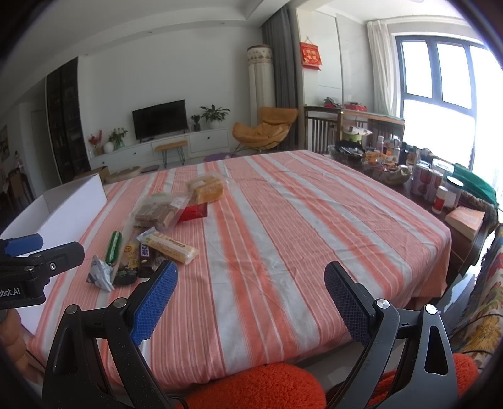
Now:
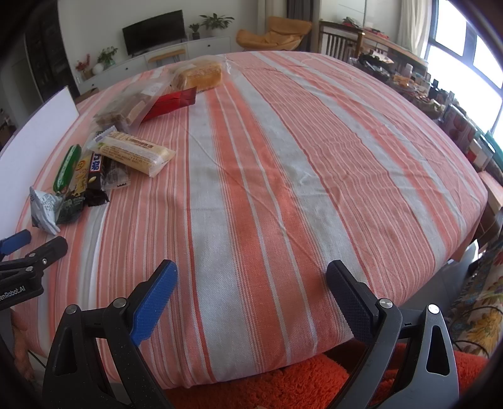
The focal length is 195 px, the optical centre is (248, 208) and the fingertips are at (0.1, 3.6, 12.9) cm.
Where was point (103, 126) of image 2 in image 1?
[141, 222]
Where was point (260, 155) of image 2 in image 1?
[250, 253]
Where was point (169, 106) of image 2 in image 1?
[189, 216]
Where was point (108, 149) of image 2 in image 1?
[155, 243]
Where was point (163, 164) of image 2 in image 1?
[193, 258]
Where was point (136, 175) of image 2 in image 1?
[174, 262]
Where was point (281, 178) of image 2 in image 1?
[261, 265]
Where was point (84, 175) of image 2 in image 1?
[134, 256]
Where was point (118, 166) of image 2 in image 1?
[162, 255]
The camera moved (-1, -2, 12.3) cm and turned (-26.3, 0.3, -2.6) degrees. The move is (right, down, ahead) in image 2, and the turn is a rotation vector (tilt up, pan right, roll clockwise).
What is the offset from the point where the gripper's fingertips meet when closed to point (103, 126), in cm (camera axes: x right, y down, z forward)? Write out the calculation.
In image 1: (141, 222)
Lens distortion: too large to triangulate
Depth by eye ≈ 18.9 cm
Right of the camera ≈ -19.5 cm
Down from the camera ≈ -11.0 cm
From the fingertips = (right, down, depth) - fingertips = (-19.5, -11.0, 18.9) - (0.1, 3.6, 12.9) = (-19.6, -14.6, 6.0) cm
Would closing now pinch that exact spot? no
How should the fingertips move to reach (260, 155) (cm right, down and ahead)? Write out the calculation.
In image 1: (250, 253)
Lens distortion: too large to triangulate
Depth by eye ≈ 17.2 cm
Right of the camera = (x - centre x) · depth / focal length = (260 - 248) · 17.2 / 195 = 1.1 cm
Down from the camera = (y - centre y) · depth / focal length = (155 - 208) · 17.2 / 195 = -4.7 cm
From the fingertips = (right, down, depth) - fingertips = (1.1, -4.7, 17.2) - (0.1, 3.6, 12.9) = (1.0, -8.3, 4.3) cm
Would closing now pinch that exact spot? no
